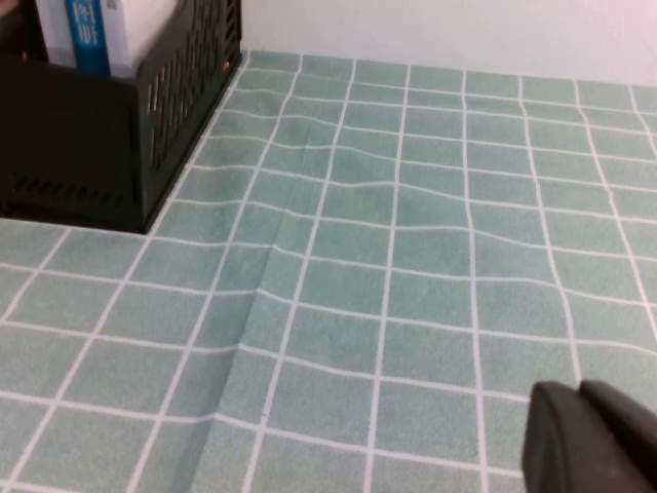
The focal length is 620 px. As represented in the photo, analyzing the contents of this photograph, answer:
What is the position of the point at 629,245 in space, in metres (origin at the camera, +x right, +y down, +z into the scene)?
(0.192, -0.005, 0.389)

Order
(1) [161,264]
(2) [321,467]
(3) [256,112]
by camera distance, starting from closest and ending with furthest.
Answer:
(2) [321,467]
(1) [161,264]
(3) [256,112]

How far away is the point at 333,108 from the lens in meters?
0.499

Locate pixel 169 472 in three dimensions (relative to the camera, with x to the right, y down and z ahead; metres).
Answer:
(-0.062, 0.090, 0.258)

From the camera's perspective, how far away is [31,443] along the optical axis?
0.864 ft

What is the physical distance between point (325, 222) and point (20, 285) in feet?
0.577

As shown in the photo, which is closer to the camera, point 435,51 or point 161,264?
point 161,264

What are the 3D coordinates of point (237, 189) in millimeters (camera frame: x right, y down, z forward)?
(-55, -43, 409)

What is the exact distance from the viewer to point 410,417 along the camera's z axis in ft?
0.941

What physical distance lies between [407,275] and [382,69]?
0.266 meters

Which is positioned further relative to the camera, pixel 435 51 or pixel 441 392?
pixel 435 51

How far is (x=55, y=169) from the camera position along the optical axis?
34.6cm

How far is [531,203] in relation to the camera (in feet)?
1.367

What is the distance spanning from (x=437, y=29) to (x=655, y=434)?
1.644 ft

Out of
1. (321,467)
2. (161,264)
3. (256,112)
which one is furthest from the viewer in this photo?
(256,112)

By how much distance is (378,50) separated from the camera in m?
0.557

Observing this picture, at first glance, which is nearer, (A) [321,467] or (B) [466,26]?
(A) [321,467]

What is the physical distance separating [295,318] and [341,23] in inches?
12.73

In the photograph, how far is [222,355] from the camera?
0.305 meters

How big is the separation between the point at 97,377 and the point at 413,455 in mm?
149

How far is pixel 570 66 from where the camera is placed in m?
0.547

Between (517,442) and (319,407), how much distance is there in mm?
90

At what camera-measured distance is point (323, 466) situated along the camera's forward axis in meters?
0.265
